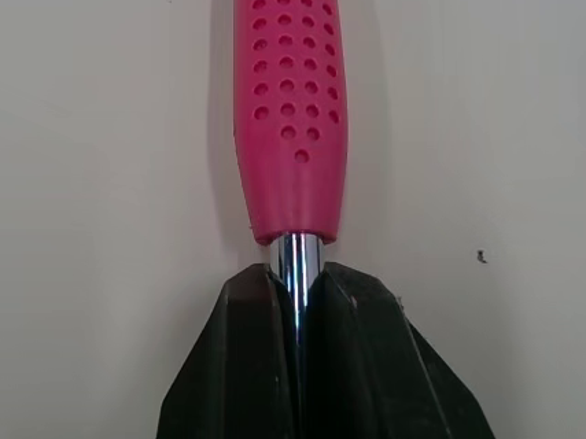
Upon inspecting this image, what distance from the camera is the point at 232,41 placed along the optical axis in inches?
4.64

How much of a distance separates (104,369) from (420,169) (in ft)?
0.244

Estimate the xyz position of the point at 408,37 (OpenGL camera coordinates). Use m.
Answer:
(0.026, 0.042, -0.127)

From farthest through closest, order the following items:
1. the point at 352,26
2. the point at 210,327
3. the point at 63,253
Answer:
the point at 352,26
the point at 63,253
the point at 210,327

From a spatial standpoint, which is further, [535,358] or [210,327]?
[535,358]

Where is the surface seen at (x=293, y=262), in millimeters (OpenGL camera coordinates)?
(0, -7, -92)

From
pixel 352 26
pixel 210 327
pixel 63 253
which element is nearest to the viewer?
pixel 210 327

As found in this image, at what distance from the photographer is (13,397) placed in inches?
3.58

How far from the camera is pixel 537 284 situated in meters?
0.113

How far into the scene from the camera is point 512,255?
11.4cm

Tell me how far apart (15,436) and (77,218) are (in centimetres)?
4.1

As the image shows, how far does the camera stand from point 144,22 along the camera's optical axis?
0.117 m

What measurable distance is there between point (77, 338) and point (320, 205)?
0.165ft

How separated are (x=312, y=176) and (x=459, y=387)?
42 mm

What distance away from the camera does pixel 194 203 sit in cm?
10.6

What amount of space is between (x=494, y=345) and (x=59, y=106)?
99mm

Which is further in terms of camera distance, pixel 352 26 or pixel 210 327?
pixel 352 26

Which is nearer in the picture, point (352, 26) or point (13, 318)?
point (13, 318)

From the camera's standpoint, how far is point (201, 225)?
105mm

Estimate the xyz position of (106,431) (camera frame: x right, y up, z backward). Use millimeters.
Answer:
(-33, -37, -92)

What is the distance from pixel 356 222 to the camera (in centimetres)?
10.9

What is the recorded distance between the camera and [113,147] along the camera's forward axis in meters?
0.107
